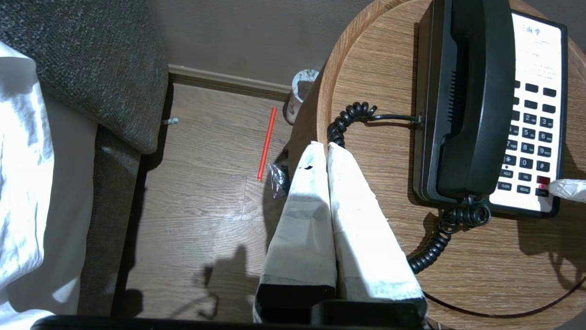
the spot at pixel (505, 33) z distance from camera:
27cm.
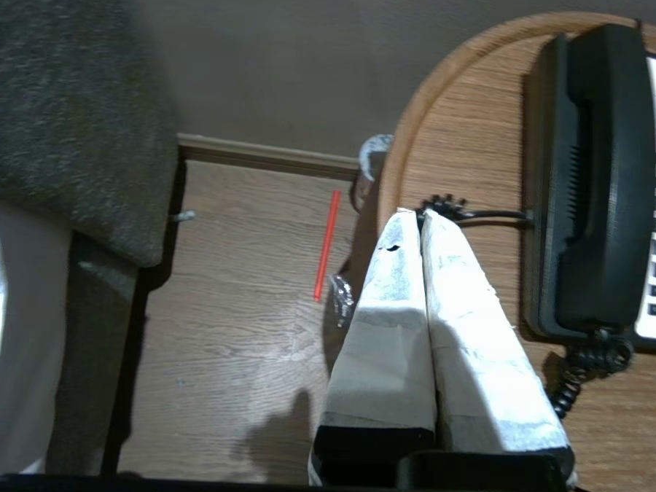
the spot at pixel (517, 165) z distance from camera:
35cm.
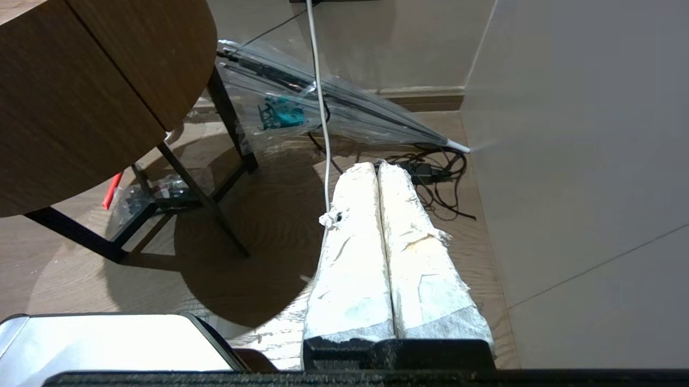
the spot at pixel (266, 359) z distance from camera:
68cm.
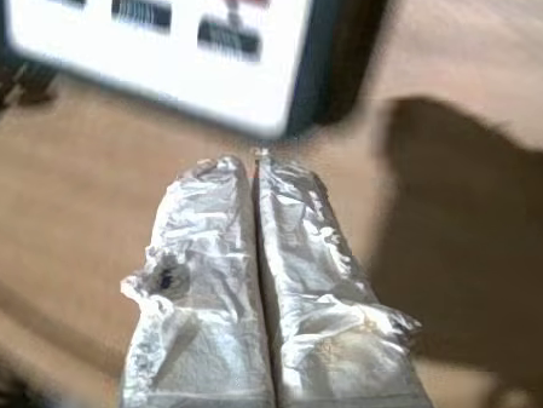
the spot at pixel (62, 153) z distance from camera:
24cm.
